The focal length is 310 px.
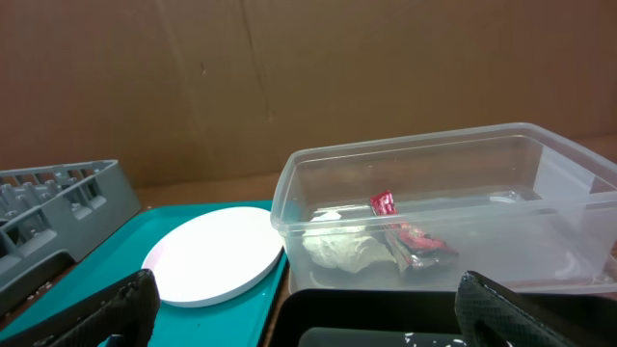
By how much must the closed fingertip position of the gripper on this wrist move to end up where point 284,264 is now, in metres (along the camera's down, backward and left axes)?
(0.076, -0.282, 0.025)

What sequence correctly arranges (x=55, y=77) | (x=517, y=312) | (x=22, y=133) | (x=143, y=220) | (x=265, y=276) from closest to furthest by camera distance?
1. (x=517, y=312)
2. (x=265, y=276)
3. (x=143, y=220)
4. (x=55, y=77)
5. (x=22, y=133)

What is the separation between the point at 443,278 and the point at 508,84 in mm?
412

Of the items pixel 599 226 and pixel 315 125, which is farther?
pixel 315 125

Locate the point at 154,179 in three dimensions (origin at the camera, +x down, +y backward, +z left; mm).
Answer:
(17, -700, 339)

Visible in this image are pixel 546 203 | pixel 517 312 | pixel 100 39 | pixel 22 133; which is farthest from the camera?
pixel 22 133

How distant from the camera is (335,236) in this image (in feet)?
0.94

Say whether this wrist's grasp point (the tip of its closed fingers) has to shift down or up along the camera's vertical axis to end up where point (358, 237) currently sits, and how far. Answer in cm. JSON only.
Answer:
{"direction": "down", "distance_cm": 2.5}

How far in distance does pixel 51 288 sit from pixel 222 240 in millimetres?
219

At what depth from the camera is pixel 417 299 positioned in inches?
10.36

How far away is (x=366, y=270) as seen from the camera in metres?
0.30

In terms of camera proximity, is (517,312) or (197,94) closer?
(517,312)

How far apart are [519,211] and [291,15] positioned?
44.6 centimetres

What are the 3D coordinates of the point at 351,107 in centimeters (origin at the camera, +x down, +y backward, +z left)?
(-12.1, -58.2, -8.5)

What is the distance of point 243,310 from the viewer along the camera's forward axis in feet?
1.08

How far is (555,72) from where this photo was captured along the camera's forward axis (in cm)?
52.2

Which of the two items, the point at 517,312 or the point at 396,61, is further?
the point at 396,61

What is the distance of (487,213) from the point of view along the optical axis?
0.838ft

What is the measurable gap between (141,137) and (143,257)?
1.009ft

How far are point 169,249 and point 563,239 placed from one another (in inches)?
17.53

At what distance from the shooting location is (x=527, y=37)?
0.50 m

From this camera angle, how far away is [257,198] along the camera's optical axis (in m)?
0.56

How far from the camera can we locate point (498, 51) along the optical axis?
0.52 m

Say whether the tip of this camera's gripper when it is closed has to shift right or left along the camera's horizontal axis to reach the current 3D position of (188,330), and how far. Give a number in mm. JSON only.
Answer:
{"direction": "left", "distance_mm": 120}

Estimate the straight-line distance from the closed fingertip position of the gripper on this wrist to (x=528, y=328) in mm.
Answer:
56

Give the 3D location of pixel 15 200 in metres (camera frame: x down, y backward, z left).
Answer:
(0.058, -0.628, 0.588)

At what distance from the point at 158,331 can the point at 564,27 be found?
709mm
